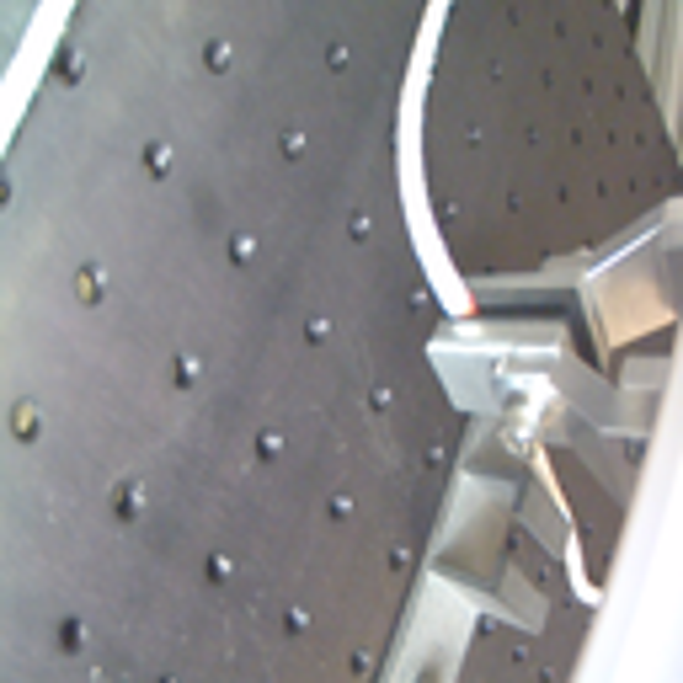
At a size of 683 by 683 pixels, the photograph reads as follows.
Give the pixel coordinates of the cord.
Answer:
[424, 189]

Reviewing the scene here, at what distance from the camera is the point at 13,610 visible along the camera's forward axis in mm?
100
